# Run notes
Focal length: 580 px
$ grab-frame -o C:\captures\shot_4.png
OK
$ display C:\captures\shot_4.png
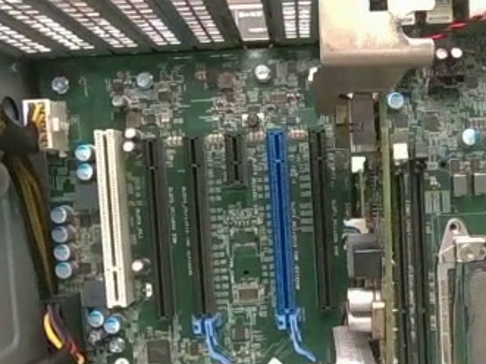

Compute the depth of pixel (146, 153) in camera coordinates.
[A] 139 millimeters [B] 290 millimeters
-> [B]
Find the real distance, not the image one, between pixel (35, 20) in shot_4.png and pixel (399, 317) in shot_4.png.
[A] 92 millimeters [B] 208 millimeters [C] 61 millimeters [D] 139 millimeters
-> [B]
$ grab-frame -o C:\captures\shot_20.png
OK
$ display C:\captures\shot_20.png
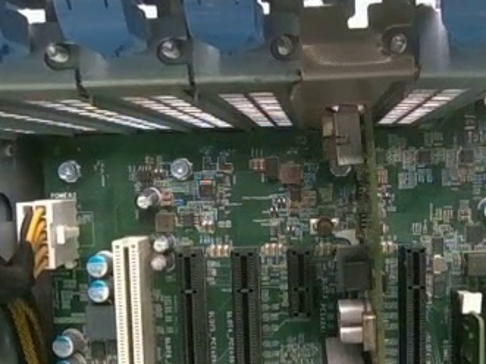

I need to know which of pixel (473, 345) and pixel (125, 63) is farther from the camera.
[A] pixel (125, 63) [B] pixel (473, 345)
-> [B]
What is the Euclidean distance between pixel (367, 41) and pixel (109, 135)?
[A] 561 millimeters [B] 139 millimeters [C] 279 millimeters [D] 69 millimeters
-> [B]
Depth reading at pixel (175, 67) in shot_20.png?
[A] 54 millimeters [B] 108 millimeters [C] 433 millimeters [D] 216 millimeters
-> [B]
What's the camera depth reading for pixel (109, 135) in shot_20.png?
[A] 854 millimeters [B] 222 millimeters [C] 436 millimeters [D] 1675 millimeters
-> [B]
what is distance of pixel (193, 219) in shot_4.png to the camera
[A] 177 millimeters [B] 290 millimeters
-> [B]
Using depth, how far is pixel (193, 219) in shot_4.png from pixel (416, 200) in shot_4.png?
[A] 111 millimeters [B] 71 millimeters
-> [A]
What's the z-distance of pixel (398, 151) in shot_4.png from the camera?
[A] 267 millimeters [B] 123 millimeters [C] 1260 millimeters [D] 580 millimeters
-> [A]
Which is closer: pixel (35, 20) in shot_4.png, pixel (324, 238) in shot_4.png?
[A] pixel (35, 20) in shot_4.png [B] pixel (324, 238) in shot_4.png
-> [A]
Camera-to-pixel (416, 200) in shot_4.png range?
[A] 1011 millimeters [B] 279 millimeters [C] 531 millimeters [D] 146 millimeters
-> [B]
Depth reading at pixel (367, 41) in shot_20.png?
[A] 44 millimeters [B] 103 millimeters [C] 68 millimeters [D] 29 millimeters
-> [B]
